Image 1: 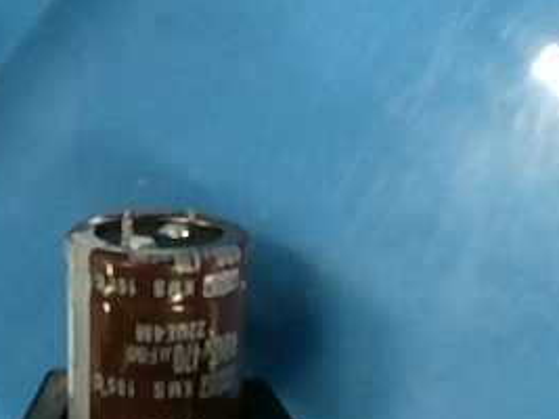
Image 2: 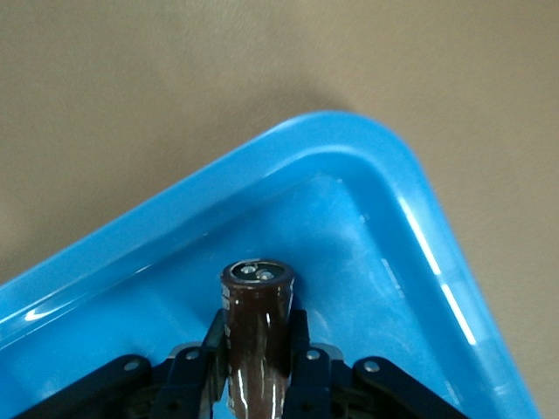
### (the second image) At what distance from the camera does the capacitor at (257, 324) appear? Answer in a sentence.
From the lens, the capacitor at (257, 324) is about 12.6 cm away.

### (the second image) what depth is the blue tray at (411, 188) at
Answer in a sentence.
The picture puts the blue tray at (411, 188) at a depth of 11.6 cm.

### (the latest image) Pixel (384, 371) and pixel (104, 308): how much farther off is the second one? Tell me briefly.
The extra depth of pixel (104, 308) over pixel (384, 371) is 5.4 cm.

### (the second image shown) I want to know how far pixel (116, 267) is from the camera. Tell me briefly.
The distance between the lens and pixel (116, 267) is 13.4 cm.

